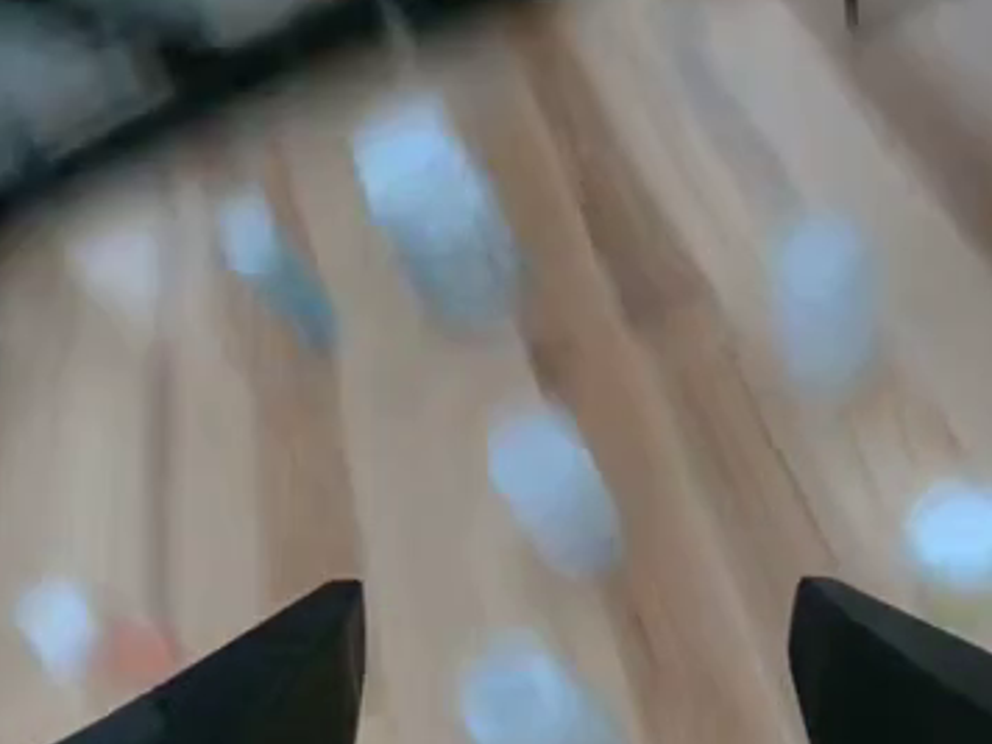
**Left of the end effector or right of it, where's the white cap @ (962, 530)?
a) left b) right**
b) right

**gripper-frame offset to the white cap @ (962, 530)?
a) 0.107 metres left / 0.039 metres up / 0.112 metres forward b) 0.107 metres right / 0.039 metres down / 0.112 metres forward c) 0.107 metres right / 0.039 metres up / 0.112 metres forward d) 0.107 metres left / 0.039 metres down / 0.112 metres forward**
b) 0.107 metres right / 0.039 metres down / 0.112 metres forward

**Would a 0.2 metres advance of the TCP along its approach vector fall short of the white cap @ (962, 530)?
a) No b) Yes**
a) No

